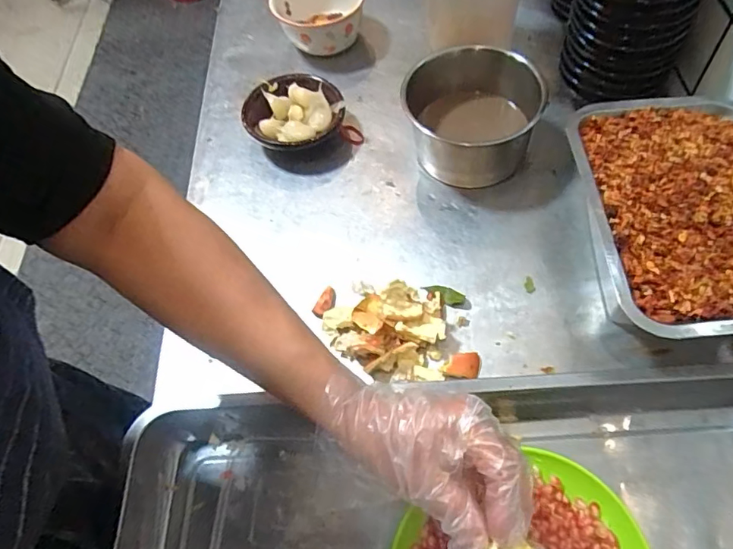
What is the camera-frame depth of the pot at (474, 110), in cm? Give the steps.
Opposite edges: (401, 102), (547, 102)
Physical span across the line of sight ≈ 17.3 cm
Span in pixels = 547 - 401 = 146 px
Focal length ≈ 500 px
Depth = focal length · physical span / span in pixels = 500 · 17.3 / 146 = 59.2 cm
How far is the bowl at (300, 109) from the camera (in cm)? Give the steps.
Opposite edges: (240, 115), (345, 115)
Physical span across the line of sight ≈ 13.0 cm
Span in pixels = 345 - 240 = 105 px
Depth = focal length · physical span / span in pixels = 500 · 13.0 / 105 = 61.9 cm
